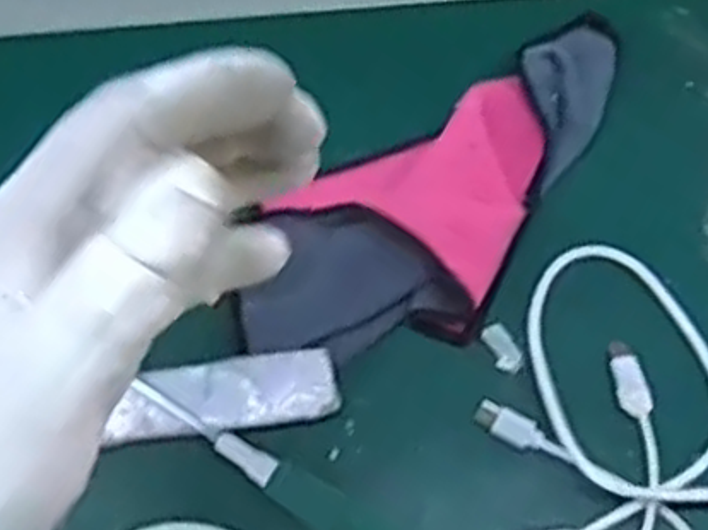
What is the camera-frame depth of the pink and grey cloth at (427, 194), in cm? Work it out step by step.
Edge pixels: (236, 310), (616, 76)
Actual size parallel to the image plane ≈ 18.0 cm
Apparent size = √((616 - 236)² + (310 - 76)²) = 446 px
Focal length ≈ 1120 px
Distance from the camera = focal length · actual size / apparent size = 1120 · 18.0 / 446 = 45.2 cm
